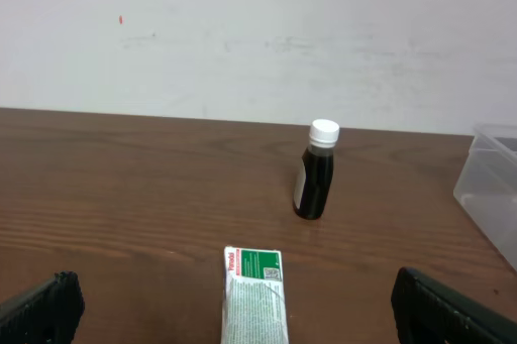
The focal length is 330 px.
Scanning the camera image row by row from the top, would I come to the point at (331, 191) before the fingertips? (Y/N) Y
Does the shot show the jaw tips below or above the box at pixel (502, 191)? below
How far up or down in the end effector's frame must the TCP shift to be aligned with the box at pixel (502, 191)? 10.5 centimeters down
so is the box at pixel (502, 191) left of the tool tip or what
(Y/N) N
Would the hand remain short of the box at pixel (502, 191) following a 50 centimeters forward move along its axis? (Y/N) N
